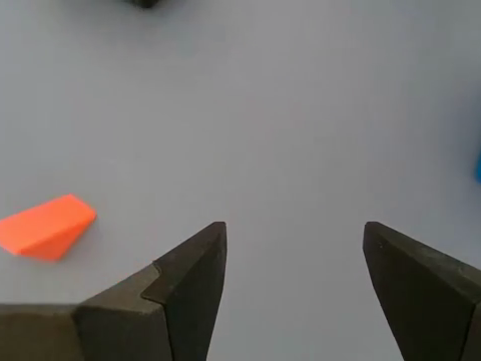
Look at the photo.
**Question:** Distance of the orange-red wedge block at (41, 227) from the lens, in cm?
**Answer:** 20 centimeters

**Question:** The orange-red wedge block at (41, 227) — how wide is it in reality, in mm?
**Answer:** 38 millimeters

